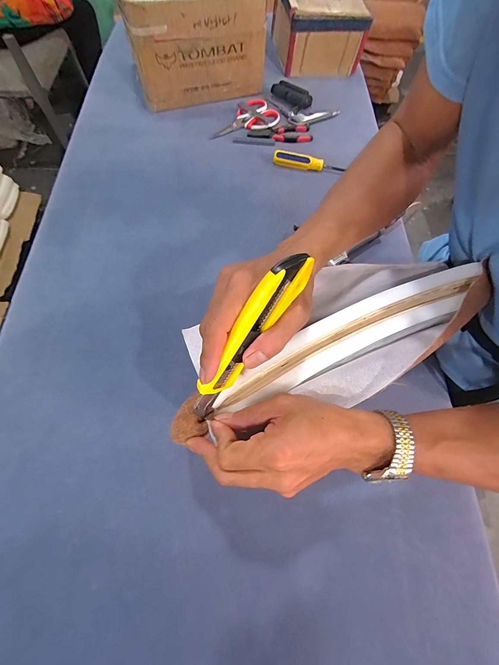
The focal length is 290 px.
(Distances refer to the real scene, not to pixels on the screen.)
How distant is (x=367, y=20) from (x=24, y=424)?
3.811 ft

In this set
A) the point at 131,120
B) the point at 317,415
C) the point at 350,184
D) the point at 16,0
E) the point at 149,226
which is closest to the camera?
the point at 317,415

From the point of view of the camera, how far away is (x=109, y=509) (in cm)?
40.4

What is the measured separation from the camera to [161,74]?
67.2 cm

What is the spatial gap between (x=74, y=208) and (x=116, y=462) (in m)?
0.501

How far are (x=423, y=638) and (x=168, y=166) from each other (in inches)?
36.27

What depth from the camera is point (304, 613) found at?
368 mm

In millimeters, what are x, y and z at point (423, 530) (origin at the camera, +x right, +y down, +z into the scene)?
(245, 279, 414)

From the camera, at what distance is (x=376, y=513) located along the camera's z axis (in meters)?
0.422

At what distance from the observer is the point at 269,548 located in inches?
15.53

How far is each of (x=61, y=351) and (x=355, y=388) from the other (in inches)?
18.23

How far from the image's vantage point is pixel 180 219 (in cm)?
61.5

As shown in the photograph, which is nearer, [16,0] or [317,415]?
[317,415]

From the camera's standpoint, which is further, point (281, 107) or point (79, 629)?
point (281, 107)

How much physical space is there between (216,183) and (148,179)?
150 mm

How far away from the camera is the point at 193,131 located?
0.725 m

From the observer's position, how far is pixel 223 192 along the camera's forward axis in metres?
0.653

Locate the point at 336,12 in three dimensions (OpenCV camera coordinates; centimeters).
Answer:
(21.5, -79.4, 73.0)

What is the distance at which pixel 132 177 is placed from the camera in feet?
2.156

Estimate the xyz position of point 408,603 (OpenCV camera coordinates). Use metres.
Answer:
(0.205, 0.350, 0.378)

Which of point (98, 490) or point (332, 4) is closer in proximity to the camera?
point (98, 490)

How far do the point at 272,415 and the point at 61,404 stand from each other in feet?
1.211

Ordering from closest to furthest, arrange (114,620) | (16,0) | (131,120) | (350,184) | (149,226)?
(350,184) → (114,620) → (149,226) → (131,120) → (16,0)
